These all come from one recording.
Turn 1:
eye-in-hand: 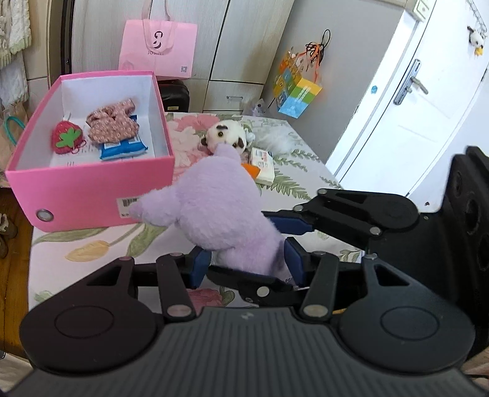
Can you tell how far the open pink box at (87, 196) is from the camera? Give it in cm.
That's 21.5 centimeters.

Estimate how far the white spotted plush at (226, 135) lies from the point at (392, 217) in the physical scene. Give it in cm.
30.5 centimeters or so.

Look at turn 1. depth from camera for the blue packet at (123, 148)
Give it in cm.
Estimated at 34.3 centimeters.

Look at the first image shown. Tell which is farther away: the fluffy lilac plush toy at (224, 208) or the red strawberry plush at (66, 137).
It's the red strawberry plush.

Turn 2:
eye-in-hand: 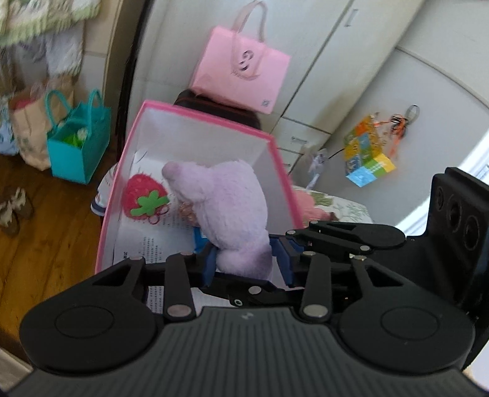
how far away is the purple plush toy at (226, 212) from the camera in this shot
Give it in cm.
The depth is 13.3 centimeters.

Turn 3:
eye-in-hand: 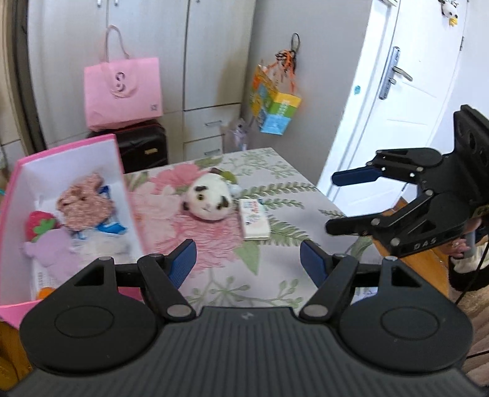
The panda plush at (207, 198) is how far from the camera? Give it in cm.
Around 35.0 centimeters.

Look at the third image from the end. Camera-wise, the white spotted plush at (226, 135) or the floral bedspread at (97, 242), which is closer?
That's the floral bedspread.

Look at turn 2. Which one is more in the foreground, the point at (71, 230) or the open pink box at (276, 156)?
The nearer one is the open pink box at (276, 156).

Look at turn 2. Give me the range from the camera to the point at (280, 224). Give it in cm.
It's 30.1 centimeters away.

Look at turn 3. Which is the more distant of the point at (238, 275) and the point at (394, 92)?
The farther one is the point at (394, 92).

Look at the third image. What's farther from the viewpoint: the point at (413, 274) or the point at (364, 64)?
That's the point at (364, 64).

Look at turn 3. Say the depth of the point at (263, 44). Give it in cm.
Roughly 96.5 centimeters from the viewpoint.

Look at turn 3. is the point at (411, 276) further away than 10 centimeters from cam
nope

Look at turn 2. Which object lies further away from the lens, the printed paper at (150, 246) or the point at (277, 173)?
The point at (277, 173), by depth.

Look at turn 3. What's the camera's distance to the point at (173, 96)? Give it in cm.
I'd estimate 99.3 centimeters.

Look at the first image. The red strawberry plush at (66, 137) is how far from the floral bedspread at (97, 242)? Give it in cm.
Straight line: 20.9 centimeters.

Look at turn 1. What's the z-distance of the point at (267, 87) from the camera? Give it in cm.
125.4 centimeters.

